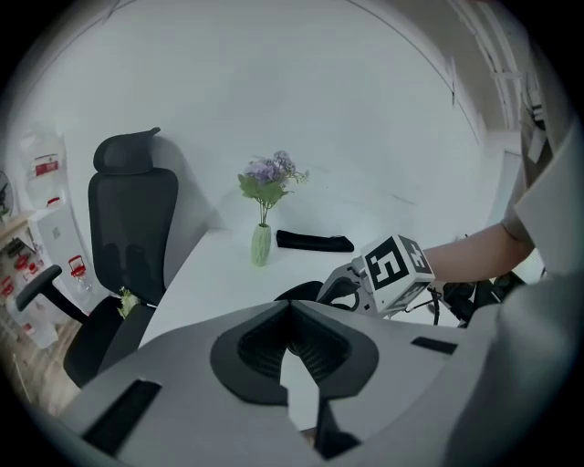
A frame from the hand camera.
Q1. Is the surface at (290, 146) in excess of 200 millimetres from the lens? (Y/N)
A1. Y

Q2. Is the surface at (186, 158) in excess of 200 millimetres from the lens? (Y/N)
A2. Y

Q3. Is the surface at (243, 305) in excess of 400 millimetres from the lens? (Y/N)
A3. N

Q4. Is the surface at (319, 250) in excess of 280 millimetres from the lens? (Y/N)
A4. Y

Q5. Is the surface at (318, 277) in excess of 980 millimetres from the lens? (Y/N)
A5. N

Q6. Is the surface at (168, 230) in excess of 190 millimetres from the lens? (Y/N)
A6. Y

